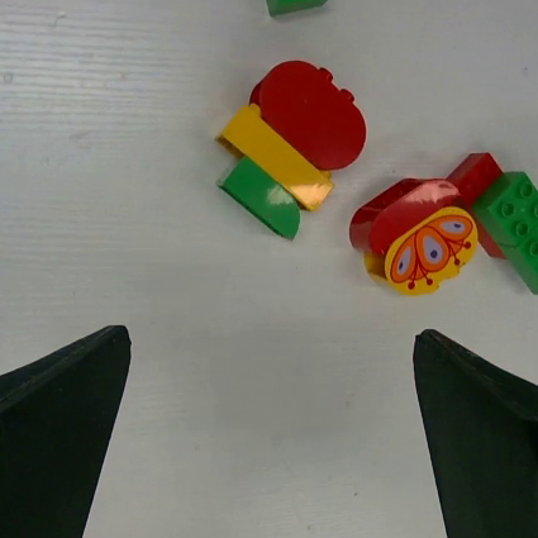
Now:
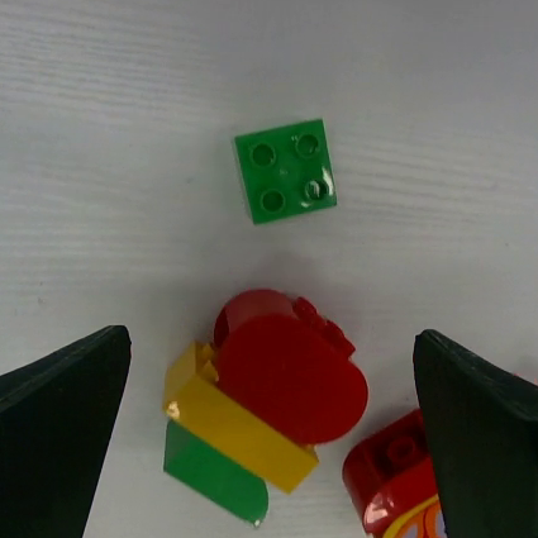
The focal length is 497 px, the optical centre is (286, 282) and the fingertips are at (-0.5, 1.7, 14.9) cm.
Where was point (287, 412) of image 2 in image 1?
[309, 140]
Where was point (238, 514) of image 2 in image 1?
[276, 230]
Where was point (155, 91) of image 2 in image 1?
out of view
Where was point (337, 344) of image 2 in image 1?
[341, 94]
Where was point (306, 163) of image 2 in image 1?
out of view
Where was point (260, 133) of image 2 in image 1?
out of view
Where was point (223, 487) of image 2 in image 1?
[264, 203]
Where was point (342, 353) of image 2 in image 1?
[346, 96]
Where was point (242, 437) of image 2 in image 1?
[277, 158]
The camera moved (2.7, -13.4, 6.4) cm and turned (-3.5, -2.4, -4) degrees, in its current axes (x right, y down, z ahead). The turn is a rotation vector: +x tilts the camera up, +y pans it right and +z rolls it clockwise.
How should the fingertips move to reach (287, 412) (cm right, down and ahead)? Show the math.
Match in image 1: (309, 140)
Lens distortion: small
Without the rotation = (309, 140) rotated by (3.5, 2.4, 4) degrees = (342, 109)
Disparity in y = 109 - 412 = -303 px
Pixels from centre = 109 - 282 = -173 px
Depth = (focal length × move down - pixels from centre × move ahead) / disparity = (497 × (-13.4) - (-173) × 6.4) / (-303) = (-6659.8 - (-1107.2)) / (-303) = -5552.6 / (-303) = 18.3 cm
Right of the camera = (x - centre x) × depth / focal length = (287 - 286) × 18.3 / 497 = 0.0 cm
Down from the camera = (y - centre y) × depth / focal length = (412 - 282) × 18.3 / 497 = 4.8 cm
From the fingertips = (right, down, depth) - fingertips = (0.0, 4.8, 18.3) - (-0.5, 1.7, 14.9) = (0.5, 3.1, 3.4) cm
Between the fingers? no
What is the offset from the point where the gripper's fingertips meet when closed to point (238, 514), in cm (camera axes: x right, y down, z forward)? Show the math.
Match in image 1: (276, 230)
Lens distortion: small
Without the rotation = (276, 230) rotated by (3.5, 2.4, 4) degrees = (302, 199)
Disparity in y = 199 - 514 = -315 px
Pixels from centre = 199 - 282 = -83 px
Depth = (focal length × move down - pixels from centre × move ahead) / disparity = (497 × (-13.4) - (-83) × 6.4) / (-315) = (-6659.8 - (-531.2)) / (-315) = -6128.6 / (-315) = 19.5 cm
Right of the camera = (x - centre x) × depth / focal length = (238 - 286) × 19.5 / 497 = -1.9 cm
Down from the camera = (y - centre y) × depth / focal length = (514 - 282) × 19.5 / 497 = 9.1 cm
From the fingertips = (right, down, depth) - fingertips = (-1.9, 9.1, 19.5) - (-0.5, 1.7, 14.9) = (-1.4, 7.4, 4.6) cm
Between the fingers? no
